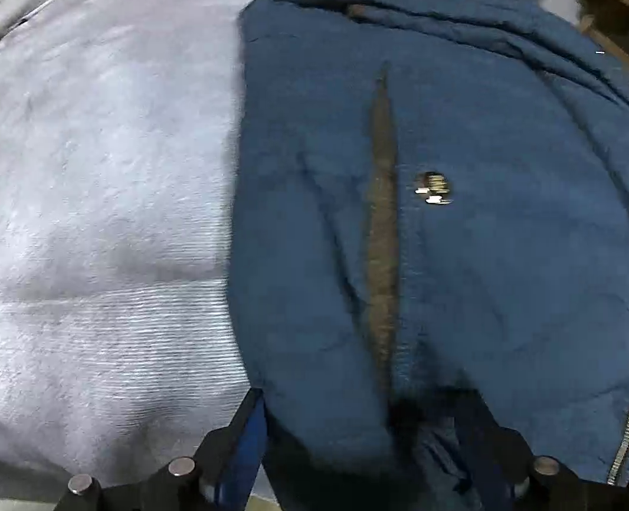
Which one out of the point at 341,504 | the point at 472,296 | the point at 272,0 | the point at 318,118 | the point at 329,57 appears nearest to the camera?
the point at 341,504

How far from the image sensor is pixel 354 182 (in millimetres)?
139

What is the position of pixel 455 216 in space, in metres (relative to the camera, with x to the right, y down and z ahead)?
(0.055, -0.016, 0.134)

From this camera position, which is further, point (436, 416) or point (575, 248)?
point (575, 248)

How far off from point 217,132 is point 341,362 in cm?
11.2

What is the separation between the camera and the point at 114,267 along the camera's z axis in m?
0.119

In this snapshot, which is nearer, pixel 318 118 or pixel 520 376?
pixel 520 376

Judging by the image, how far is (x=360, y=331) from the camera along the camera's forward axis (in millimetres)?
115

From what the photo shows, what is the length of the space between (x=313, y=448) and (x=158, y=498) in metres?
0.058

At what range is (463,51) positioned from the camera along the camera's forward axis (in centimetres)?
19.9

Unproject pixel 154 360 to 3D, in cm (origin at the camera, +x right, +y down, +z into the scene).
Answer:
(-5.4, 3.3, 10.8)

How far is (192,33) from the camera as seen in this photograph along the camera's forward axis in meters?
0.204

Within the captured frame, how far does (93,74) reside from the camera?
0.566ft

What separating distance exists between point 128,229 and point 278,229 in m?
0.058

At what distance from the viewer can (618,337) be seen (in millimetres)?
122

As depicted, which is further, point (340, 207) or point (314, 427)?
point (340, 207)

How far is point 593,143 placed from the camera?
0.583ft

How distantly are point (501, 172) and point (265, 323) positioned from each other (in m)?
0.119

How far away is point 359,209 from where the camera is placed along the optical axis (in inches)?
5.28

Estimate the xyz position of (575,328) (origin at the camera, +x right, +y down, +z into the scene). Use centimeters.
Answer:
(11.0, 2.9, 12.3)

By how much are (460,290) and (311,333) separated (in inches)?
2.23

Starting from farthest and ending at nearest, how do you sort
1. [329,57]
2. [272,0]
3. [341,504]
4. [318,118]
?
[272,0]
[329,57]
[318,118]
[341,504]

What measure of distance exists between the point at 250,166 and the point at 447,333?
9.9cm
